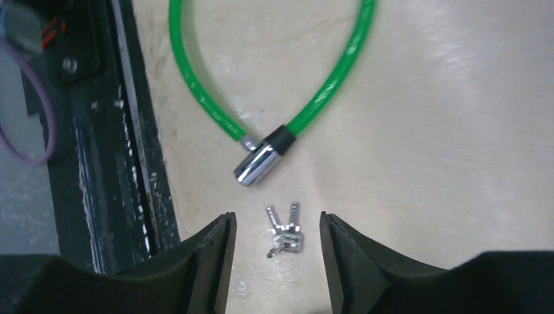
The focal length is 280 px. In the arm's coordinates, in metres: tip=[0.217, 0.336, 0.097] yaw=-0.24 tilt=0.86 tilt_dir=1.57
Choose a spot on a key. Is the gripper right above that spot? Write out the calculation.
Key: pixel (291, 235)
Going straight down, the gripper lands at: (309, 193)
Gap right in the image ≈ -0.015 m
Gap up in the image ≈ -0.035 m
Image right, in the arm's axes = (cos(yaw), sin(yaw)) = (cos(-0.24), sin(-0.24)) = (0.971, -0.238)
Image up, in the arm's axes = (-sin(yaw), cos(yaw)) = (0.238, 0.971)
Move = gap right × image right + gap up × image up = -0.015 × (0.971, -0.238) + (-0.035) × (0.238, 0.971) = (-0.023, -0.030) m
Target = tip + move = (0.217, 0.336) + (-0.023, -0.030) = (0.194, 0.306) m
Length of the move = √((-0.023)² + (-0.030)²) = 0.038 m
Lined up (within 0.02 m)? 0.038 ≥ 0.02, so no
